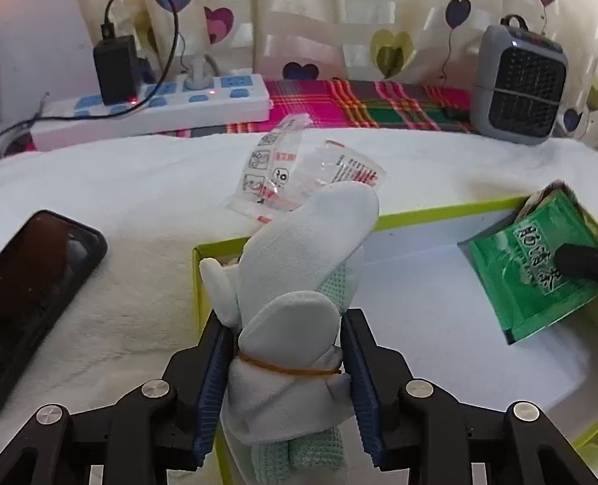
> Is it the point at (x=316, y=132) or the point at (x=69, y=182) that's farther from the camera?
The point at (x=316, y=132) is the more distant one.
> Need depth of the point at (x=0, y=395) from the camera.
The point at (x=0, y=395) sits about 124 millimeters away.
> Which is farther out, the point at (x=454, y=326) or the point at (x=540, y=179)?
The farther one is the point at (x=540, y=179).
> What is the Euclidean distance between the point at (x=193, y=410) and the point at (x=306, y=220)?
~68 millimeters
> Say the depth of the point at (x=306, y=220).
Its depth is about 117 millimeters.
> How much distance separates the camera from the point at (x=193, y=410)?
Approximately 74 millimeters.
